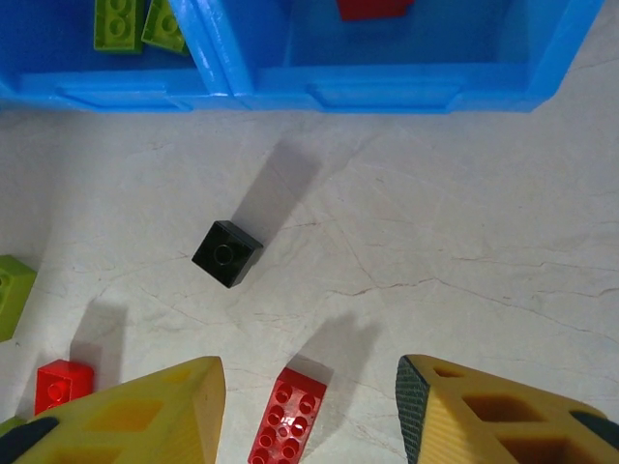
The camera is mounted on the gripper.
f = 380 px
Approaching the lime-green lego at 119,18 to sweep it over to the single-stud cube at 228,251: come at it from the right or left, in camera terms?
left
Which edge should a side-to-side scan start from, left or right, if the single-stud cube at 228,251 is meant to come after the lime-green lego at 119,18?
left
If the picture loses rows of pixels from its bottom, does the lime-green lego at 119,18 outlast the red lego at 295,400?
yes
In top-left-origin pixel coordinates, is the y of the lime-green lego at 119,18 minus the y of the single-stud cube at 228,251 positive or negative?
negative
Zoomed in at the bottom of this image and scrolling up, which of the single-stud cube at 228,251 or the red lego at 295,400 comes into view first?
the red lego
